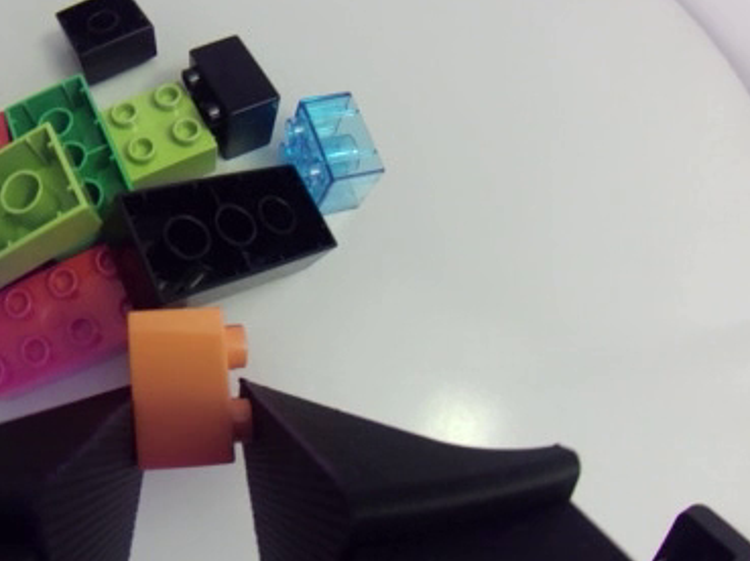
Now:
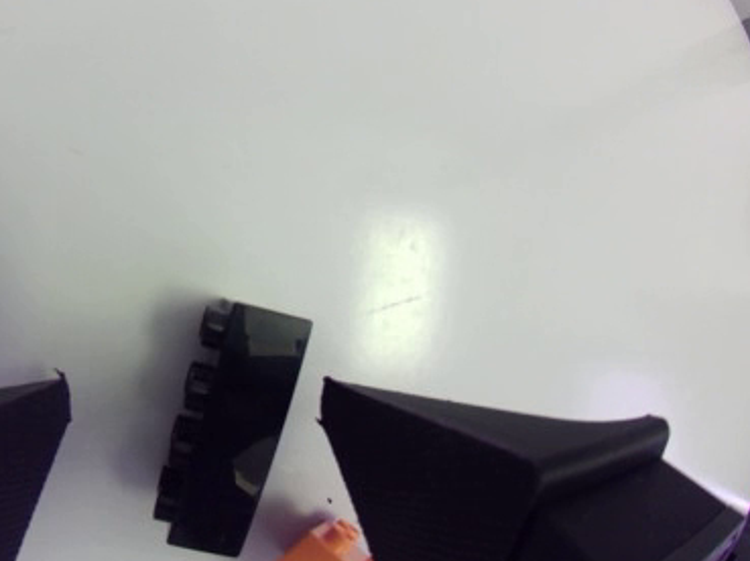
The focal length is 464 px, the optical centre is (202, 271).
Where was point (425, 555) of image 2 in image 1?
on the gripper
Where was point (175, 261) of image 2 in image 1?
hidden
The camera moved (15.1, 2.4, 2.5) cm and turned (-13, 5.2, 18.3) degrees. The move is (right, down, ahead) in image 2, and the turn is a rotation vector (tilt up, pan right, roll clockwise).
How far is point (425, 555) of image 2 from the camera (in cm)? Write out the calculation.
Same point in image 1: it moves with the camera, so can't triangulate
Depth by eye ~ 6.5 cm
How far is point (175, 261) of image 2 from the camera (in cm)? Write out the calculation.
Same point in image 1: hidden, so can't triangulate
Depth by eye ~ 13.3 cm
